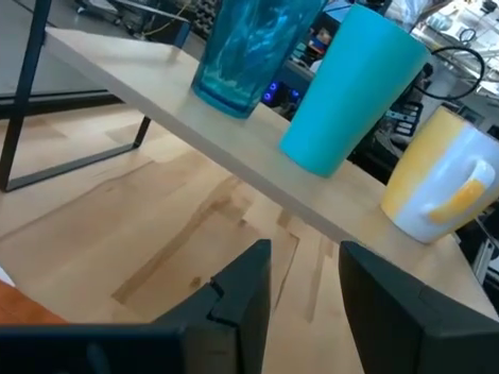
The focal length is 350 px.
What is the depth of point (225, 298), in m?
0.07
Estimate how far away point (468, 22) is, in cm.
381.6
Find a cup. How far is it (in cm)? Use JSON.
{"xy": [458, 168], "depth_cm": 27.1}
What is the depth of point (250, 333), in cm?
7.0
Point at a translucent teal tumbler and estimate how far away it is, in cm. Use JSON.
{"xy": [259, 28], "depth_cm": 28.1}
